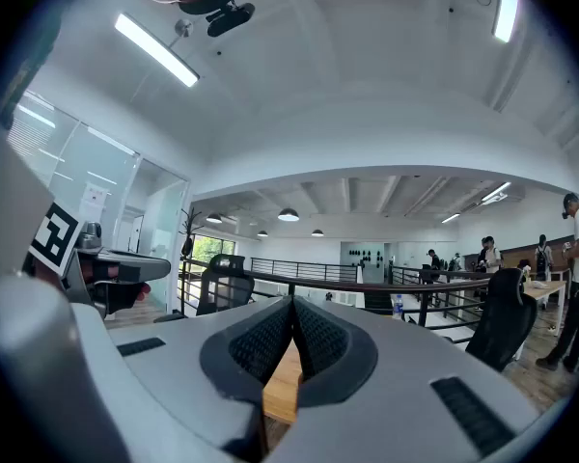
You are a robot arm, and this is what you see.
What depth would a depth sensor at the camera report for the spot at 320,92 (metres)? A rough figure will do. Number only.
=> 1.7
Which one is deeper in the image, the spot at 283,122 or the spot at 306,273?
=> spot at 306,273
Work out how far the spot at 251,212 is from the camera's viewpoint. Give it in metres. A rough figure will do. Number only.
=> 6.6
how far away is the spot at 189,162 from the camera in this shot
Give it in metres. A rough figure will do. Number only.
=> 2.3
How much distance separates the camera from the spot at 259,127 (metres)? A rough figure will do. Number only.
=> 2.3
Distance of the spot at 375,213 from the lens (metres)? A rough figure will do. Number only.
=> 5.9
